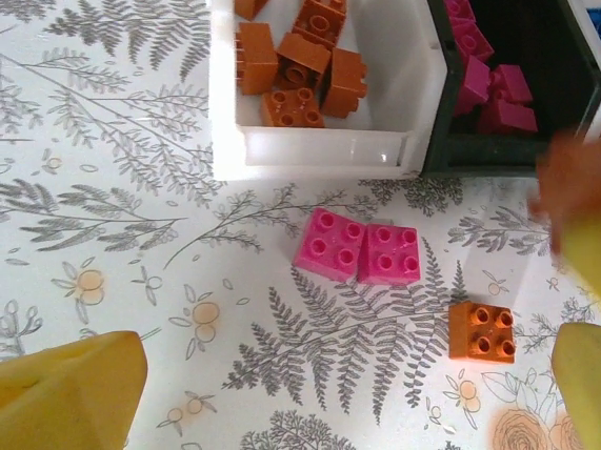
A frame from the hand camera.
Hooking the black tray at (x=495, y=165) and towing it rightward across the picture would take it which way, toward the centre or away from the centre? away from the centre
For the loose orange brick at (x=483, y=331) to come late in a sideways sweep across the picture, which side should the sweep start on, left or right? left
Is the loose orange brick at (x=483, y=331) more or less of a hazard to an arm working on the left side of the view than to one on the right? less
